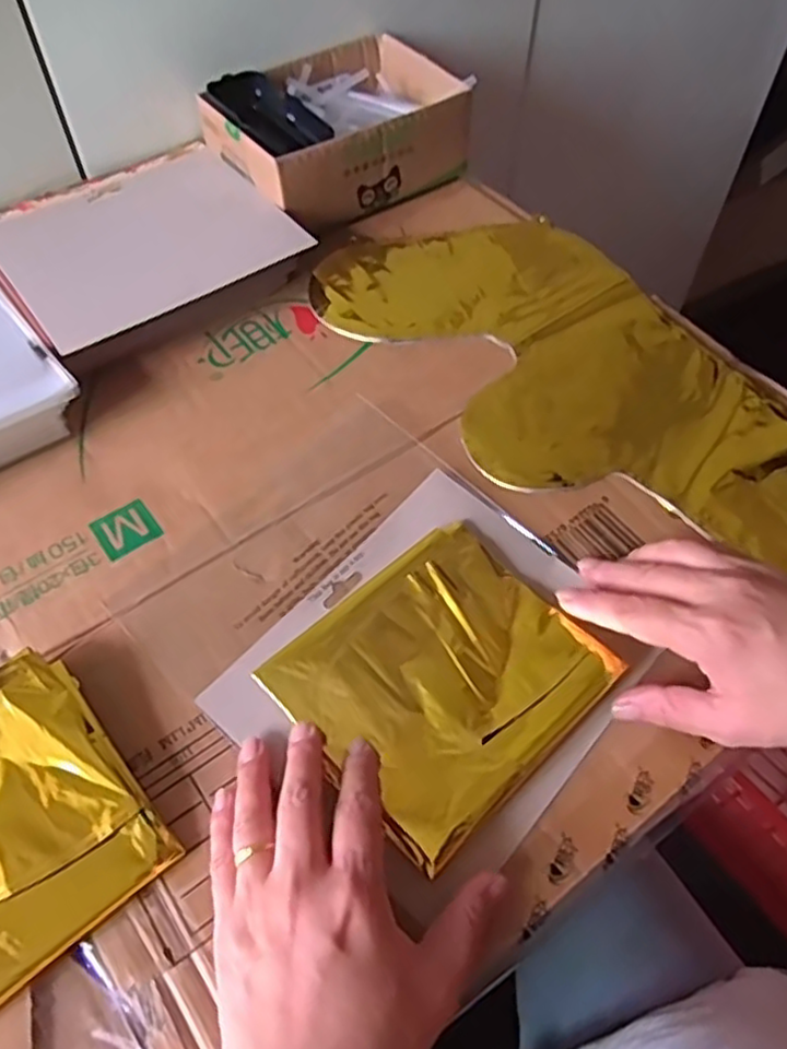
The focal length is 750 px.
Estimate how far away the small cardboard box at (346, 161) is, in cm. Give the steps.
Edge pixels: (236, 168), (474, 82)
Actual size ~ 20.7 cm
Apparent size = sqrt((474 - 236)**2 + (168 - 82)**2) = 253 px
Distance = focal length * actual size / apparent size = 750 * 20.7 / 253 = 61.4 cm
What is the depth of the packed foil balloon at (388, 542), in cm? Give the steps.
Edge pixels: (239, 745), (485, 500)
Actual size ~ 18.2 cm
Apparent size = sqrt((485 - 239)**2 + (745 - 500)**2) = 347 px
Distance = focal length * actual size / apparent size = 750 * 18.2 / 347 = 39.3 cm
